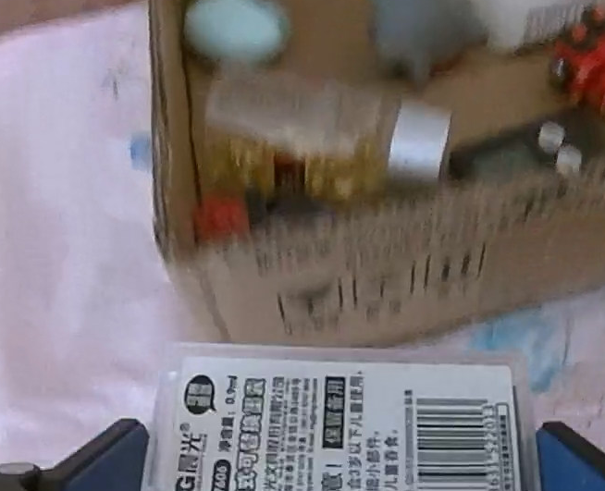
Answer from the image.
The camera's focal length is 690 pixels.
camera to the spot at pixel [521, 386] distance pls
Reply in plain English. Roughly 14.7 cm from the viewpoint.
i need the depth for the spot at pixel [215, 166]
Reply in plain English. Roughly 26.5 cm from the viewpoint.
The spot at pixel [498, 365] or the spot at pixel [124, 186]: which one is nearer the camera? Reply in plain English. Going with the spot at pixel [498, 365].
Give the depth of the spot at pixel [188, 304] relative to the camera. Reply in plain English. Looks like 20.6 cm.
